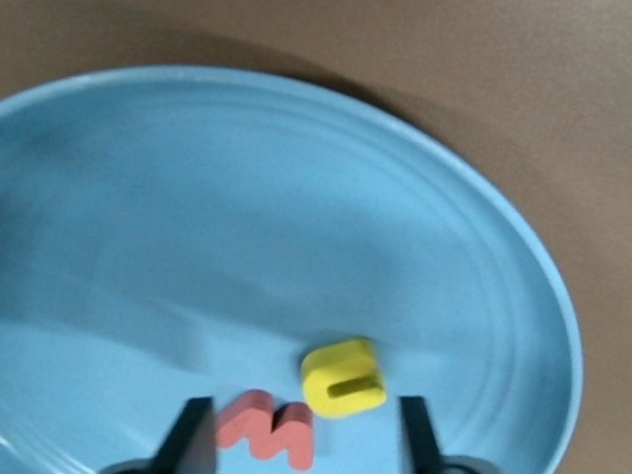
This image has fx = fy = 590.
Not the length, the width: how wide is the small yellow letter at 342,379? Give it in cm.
2.3 cm
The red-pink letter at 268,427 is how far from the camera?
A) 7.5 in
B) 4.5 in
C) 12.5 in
A
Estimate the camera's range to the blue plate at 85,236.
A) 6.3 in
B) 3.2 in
A
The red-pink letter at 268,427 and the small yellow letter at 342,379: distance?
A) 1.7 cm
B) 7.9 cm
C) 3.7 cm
C
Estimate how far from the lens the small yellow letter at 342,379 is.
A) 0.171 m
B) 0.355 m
A
